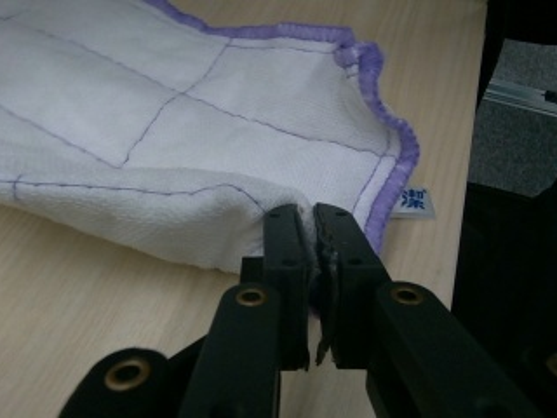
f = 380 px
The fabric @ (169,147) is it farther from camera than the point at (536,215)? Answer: No.
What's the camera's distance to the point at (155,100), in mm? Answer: Roughly 155 millimeters.
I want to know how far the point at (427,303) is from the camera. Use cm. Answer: Roughly 6.7 centimeters.
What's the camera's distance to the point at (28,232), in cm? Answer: Roughly 12.8 centimeters.
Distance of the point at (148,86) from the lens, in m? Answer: Roughly 0.160 meters.
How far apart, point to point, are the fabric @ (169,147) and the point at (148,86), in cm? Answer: Roughly 4.0 centimeters.
